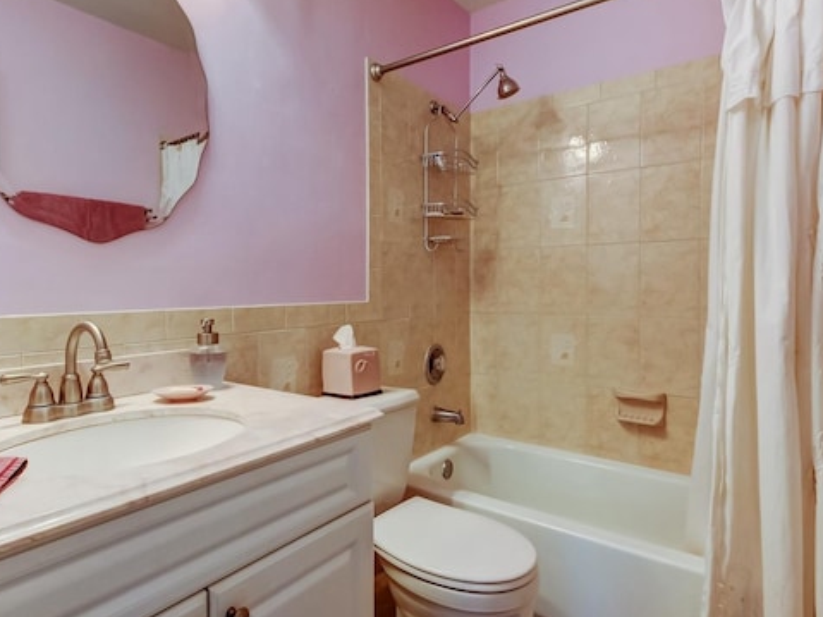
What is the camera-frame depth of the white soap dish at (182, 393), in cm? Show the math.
Edge pixels: (153, 393), (212, 390)
Real size parallel to the image plane ≈ 12.2 cm
Size in the image = √((212 - 153)² + (393 - 390)²) = 59 px
Focal length ≈ 500 px
Distance = focal length × real size / size in the image = 500 × 12.2 / 59 = 103.4 cm
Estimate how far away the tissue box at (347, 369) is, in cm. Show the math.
Edge pixels: (321, 372), (380, 372)
Real size parallel to the image plane ≈ 17.8 cm
Size in the image = 380 - 321 = 59 px
Distance = focal length × real size / size in the image = 500 × 17.8 / 59 = 150.8 cm
